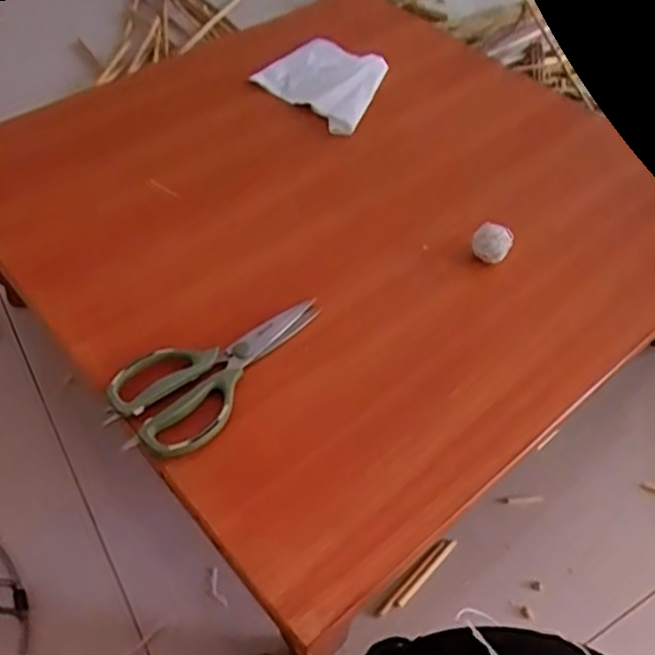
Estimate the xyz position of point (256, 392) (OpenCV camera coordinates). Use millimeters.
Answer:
(-62, 56, 591)

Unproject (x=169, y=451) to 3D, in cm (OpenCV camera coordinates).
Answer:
(-12.8, 10.0, 55.0)

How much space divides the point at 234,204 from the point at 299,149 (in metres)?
0.12

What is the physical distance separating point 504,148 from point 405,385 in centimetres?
36.8

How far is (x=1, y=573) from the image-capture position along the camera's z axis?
2.400ft

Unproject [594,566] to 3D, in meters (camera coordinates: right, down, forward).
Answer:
(0.294, 0.263, 0.750)

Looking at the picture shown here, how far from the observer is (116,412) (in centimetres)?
56.2

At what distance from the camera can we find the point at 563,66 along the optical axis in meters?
1.33

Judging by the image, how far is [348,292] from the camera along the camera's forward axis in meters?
0.66

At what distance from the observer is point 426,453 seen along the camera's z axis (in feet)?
1.83

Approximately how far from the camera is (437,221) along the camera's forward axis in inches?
28.71

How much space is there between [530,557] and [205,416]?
0.42 metres

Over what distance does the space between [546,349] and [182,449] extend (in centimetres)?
33.8

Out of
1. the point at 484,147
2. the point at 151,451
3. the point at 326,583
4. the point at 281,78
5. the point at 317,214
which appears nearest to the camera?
the point at 326,583

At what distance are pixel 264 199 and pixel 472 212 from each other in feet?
0.74

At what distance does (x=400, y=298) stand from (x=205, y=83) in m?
0.41

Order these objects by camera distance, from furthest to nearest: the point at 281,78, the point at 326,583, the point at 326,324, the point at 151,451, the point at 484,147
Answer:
the point at 281,78, the point at 484,147, the point at 326,324, the point at 151,451, the point at 326,583

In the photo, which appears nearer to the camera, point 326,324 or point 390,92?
point 326,324

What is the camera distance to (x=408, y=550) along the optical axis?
508 mm

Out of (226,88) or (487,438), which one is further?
(226,88)

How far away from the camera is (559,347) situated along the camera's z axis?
2.070ft

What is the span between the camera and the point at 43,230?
729 millimetres

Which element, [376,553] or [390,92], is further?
[390,92]
